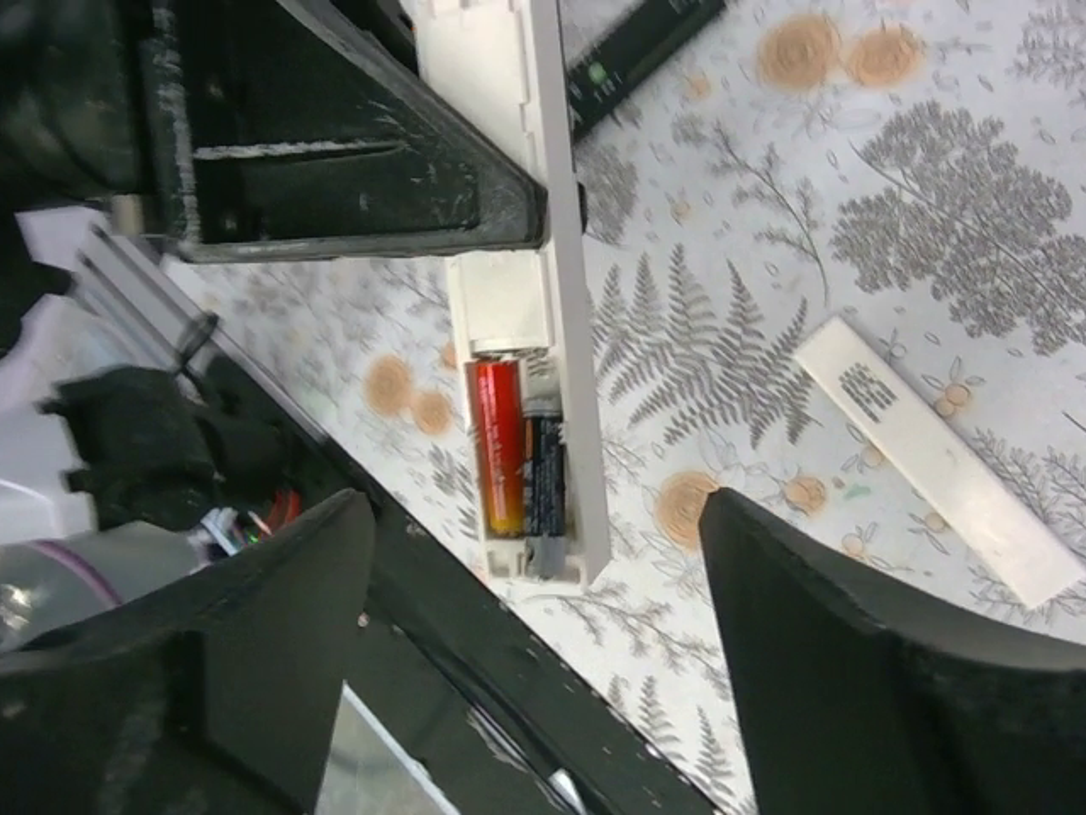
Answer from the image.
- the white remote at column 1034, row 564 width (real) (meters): 0.03
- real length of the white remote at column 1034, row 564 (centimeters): 15
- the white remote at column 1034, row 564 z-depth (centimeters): 31
